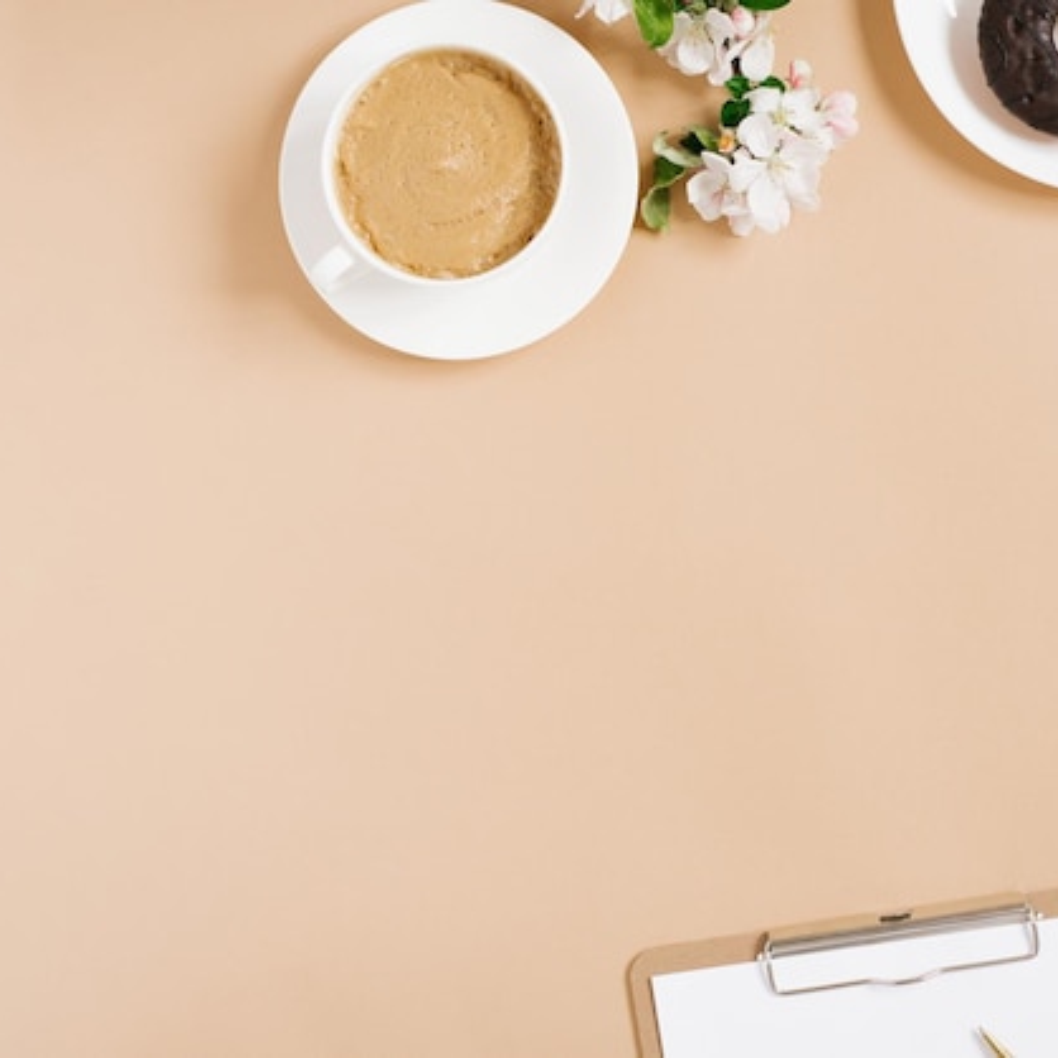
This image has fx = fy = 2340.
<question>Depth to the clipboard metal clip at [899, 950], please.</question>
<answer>96.9 cm or so.</answer>
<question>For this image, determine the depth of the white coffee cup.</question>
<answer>The depth is 91.0 cm.</answer>
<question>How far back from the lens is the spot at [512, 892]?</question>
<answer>It's roughly 97.2 cm from the lens.</answer>
